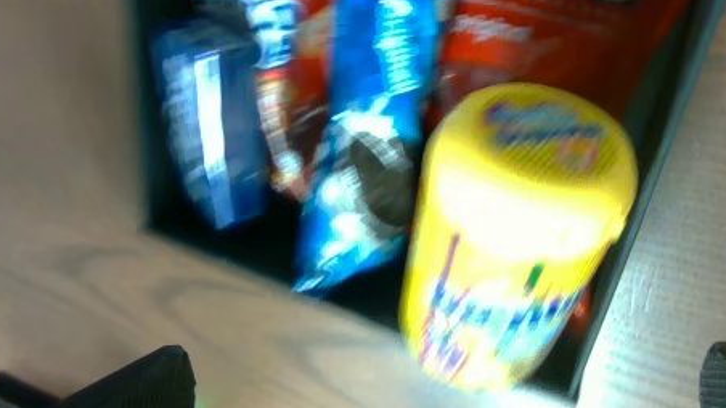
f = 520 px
Q1. Exercise: find the lateral displacement from the fingertips to the blue cookie packet at (204, 58).
A1. left: 3.3 in

Q2. Exercise: find the lateral displacement from the fingertips to the yellow lid.
A2. right: 0.8 in

Q3. Looking down the gripper's axis, how far ahead of the tips is the yellow lid?
A3. 1.8 in

Q4. How much farther forward along the approach axis is the blue cookie packet at (204, 58) than the fingertips?
A4. 4.5 in

